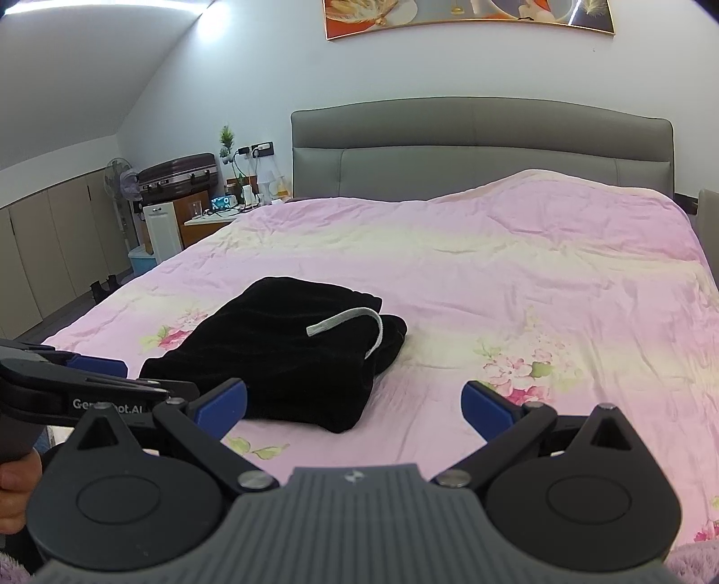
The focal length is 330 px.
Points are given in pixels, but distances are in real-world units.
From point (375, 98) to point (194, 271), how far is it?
1.29m

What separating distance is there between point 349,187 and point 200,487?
163.0 centimetres

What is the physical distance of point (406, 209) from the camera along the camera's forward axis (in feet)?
3.80

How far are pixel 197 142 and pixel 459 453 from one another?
8.364ft

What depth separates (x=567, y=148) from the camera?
113.9 cm

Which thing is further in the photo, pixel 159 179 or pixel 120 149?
pixel 120 149

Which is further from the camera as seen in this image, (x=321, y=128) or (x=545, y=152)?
(x=321, y=128)

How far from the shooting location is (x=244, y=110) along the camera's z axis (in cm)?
180.7

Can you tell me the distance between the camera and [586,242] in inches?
32.08

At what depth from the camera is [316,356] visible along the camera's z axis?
38.1 centimetres

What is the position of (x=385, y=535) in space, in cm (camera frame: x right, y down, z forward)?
(0.5, 3.6, 4.2)

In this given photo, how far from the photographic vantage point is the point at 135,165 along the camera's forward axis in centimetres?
241.6

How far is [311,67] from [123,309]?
1.64 meters

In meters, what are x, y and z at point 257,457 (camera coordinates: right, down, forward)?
(-0.109, 0.170, 0.327)

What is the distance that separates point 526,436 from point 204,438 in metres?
0.08

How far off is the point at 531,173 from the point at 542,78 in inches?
21.51

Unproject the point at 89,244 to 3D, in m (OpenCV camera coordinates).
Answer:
(-2.486, -0.548, 2.322)

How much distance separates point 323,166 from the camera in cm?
161.8

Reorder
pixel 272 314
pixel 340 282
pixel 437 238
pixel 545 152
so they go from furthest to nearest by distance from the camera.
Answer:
pixel 545 152
pixel 437 238
pixel 340 282
pixel 272 314

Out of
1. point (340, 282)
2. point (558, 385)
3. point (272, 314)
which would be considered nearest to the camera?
point (558, 385)

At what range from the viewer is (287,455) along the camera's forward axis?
329mm

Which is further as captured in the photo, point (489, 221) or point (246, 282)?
point (489, 221)

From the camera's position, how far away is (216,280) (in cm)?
77.5
